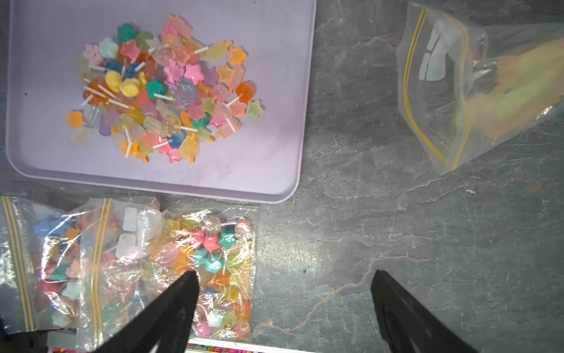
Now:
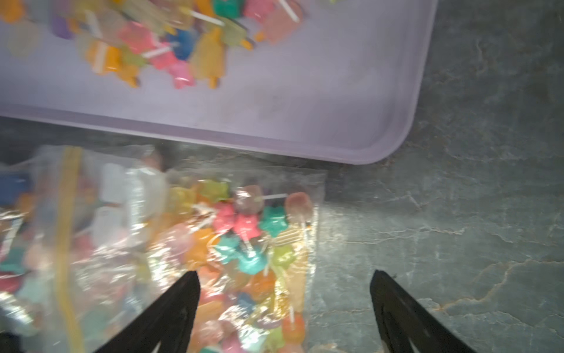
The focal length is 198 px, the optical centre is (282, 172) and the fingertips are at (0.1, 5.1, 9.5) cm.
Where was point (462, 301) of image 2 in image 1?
[347, 285]
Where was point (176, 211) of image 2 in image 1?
[168, 234]
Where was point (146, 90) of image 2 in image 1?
[153, 164]
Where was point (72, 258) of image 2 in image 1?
[102, 266]
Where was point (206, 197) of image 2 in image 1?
[187, 225]
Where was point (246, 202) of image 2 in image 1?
[210, 227]
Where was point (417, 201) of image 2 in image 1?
[313, 223]
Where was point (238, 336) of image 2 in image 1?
[206, 315]
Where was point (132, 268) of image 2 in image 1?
[140, 271]
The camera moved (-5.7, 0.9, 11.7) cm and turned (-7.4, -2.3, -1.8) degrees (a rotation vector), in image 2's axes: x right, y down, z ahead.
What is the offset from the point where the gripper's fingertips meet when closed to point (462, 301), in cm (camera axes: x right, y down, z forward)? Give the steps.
Same point in image 1: (347, 285)
Lens distortion: small
With the camera's turn undone = (347, 285) rotated by (7.4, 2.3, 1.8) degrees = (349, 256)
Shift in x = 349 - 462 = -113 px
Pixels from centre = 349 - 282 = 67 px
Depth = (focal length * move right - pixels from centre * move ahead) / shift = (198 * (-5.7) - 67 * 11.7) / (-113) = (-1128.6 - 783.9) / (-113) = -1912.5 / (-113) = 16.9 cm
Right of the camera ~ 15.5 cm
Down from the camera ~ 10.3 cm
Offset = (right, down, depth) - fingertips = (15.5, 10.3, 16.9) - (0.1, 5.1, 9.5) = (15.4, 5.2, 7.4) cm
Is that point where the fingertips would close? no
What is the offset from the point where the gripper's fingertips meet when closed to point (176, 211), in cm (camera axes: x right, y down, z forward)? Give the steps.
Same point in image 1: (168, 234)
Lens distortion: small
With the camera's turn undone = (168, 234) rotated by (7.4, 2.3, 1.8) degrees = (180, 203)
Shift in y = 203 - 211 = -8 px, too small to triangulate
Depth ~ 14.6 cm
Right of the camera ~ -7.9 cm
Down from the camera ~ 2.7 cm
Offset = (right, down, depth) - fingertips = (-7.9, 2.7, 14.6) - (0.1, 5.1, 9.5) = (-8.0, -2.4, 5.1) cm
Is that point where the fingertips would close? no
